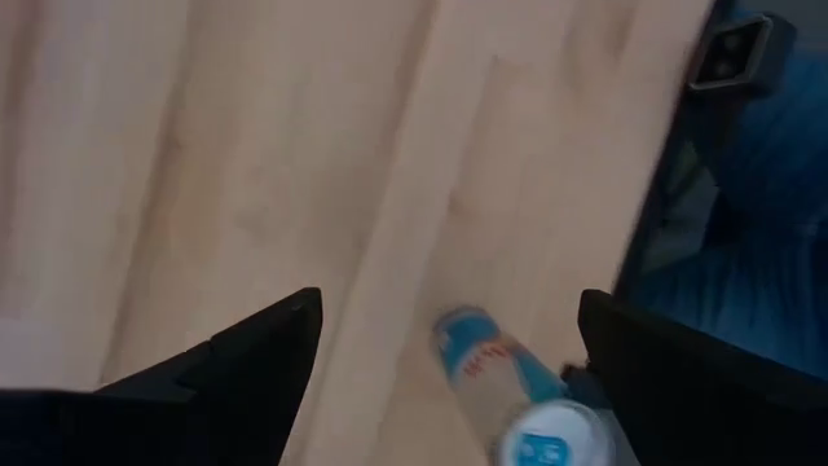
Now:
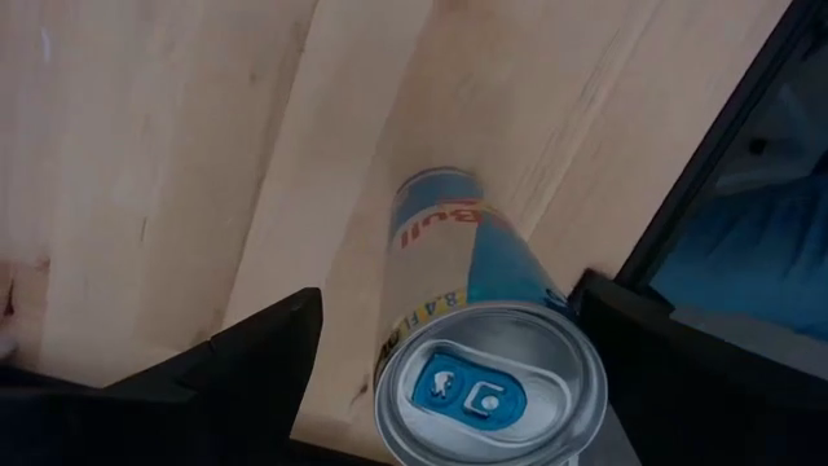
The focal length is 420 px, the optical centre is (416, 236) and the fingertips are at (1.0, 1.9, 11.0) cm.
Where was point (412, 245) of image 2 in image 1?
[478, 375]
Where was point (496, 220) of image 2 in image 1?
[521, 352]
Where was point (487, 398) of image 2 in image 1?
[551, 453]
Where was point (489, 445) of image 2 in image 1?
out of view
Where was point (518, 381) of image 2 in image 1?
[565, 441]
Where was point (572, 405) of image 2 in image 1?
[593, 449]
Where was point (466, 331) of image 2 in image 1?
[533, 420]
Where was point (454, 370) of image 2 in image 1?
[531, 442]
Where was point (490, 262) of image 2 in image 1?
[534, 380]
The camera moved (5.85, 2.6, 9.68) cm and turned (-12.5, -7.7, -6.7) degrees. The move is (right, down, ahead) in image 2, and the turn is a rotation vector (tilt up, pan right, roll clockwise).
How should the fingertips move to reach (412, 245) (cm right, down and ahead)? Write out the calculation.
In image 1: (478, 375)
Lens distortion: small
Corrected for the turn = (478, 375) rotated by (12.5, 7.7, 6.7) degrees = (522, 290)
Shift in x = 522 - 412 = 110 px
Pixels from centre = 522 - 416 = 106 px
Depth = (focal length * move right - pixels from centre * move ahead) / shift = (420 * 5.85 - 106 * 9.68) / 110 = (2457 - 1026.08) / 110 = 1430.92 / 110 = 13.0 cm
Right of the camera = (x - centre x) * depth / focal length = (412 - 416) * 13.0 / 420 = -0.1 cm
Down from the camera = (y - centre y) * depth / focal length = (245 - 236) * 13.0 / 420 = 0.3 cm
From the fingertips = (right, down, depth) - fingertips = (-0.1, 0.3, 13.0) - (1.0, 1.9, 11.0) = (-1.1, -1.6, 2.0) cm
Would closing now pinch that exact spot? no
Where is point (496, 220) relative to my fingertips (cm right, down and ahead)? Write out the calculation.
In image 1: (521, 352)
Lens distortion: small
Corrected for the turn = (521, 352) rotated by (12.5, 7.7, 6.7) degrees = (569, 275)
Shift in x = 569 - 496 = 73 px
Pixels from centre = 569 - 416 = 153 px
Depth = (focal length * move right - pixels from centre * move ahead) / shift = (420 * 5.85 - 153 * 9.68) / 73 = (2457 - 1481.04) / 73 = 975.96 / 73 = 13.4 cm
Right of the camera = (x - centre x) * depth / focal length = (496 - 416) * 13.4 / 420 = 2.6 cm
Down from the camera = (y - centre y) * depth / focal length = (220 - 236) * 13.4 / 420 = -0.5 cm
From the fingertips = (right, down, depth) - fingertips = (2.6, -0.5, 13.4) - (1.0, 1.9, 11.0) = (1.6, -2.4, 2.4) cm
Would closing now pinch that exact spot? no
